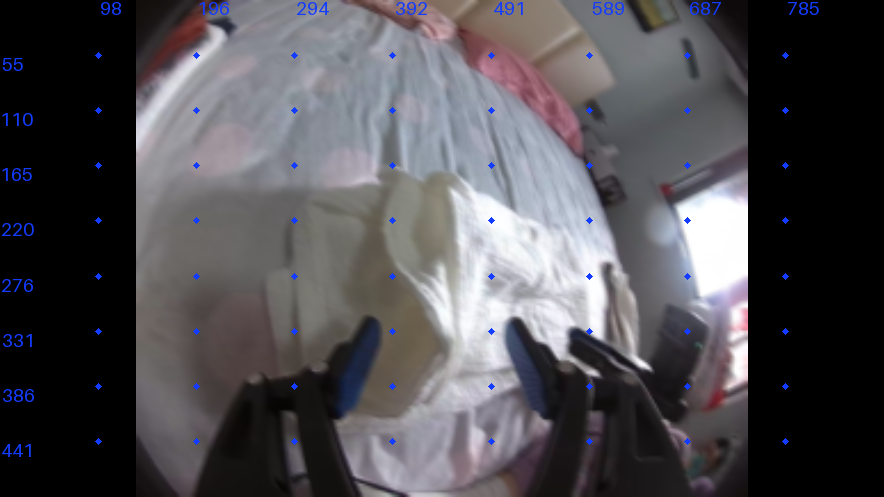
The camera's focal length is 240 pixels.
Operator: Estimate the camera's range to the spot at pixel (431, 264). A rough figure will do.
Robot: ~14 centimeters
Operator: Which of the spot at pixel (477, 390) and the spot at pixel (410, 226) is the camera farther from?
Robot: the spot at pixel (477, 390)
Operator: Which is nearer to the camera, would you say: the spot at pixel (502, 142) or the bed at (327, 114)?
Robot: the bed at (327, 114)
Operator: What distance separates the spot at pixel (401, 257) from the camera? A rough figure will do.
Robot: ~13 centimeters
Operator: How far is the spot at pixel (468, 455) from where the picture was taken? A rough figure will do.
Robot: ~19 centimeters
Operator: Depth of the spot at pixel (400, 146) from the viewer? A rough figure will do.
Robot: ~27 centimeters
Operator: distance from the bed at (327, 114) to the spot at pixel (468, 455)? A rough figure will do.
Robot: ~42 centimeters
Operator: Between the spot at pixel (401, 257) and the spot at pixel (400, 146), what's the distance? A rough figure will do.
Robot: ~19 centimeters
